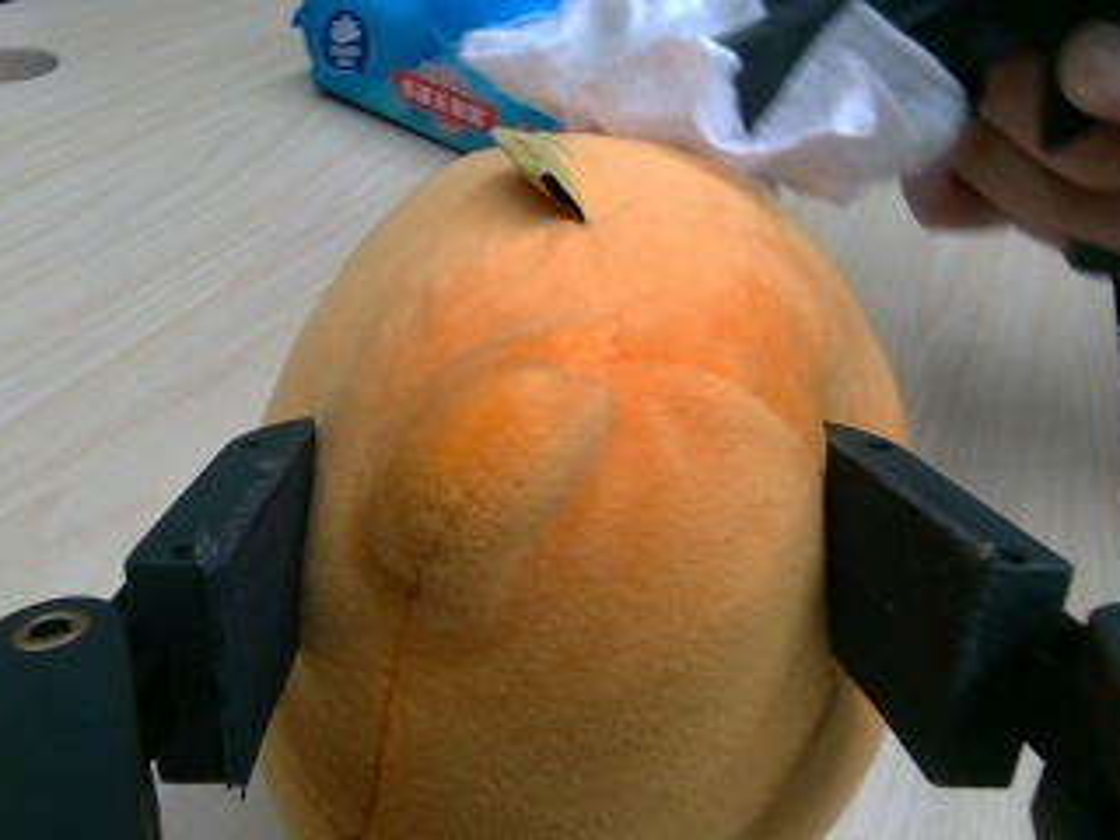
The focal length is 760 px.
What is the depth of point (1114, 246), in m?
0.184
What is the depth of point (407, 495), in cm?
7.2
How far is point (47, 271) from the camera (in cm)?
26.6
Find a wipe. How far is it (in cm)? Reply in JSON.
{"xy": [617, 64], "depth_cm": 12.3}
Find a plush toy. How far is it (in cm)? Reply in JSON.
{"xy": [572, 379], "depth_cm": 7.1}
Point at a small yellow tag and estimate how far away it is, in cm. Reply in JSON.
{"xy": [540, 159], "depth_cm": 9.5}
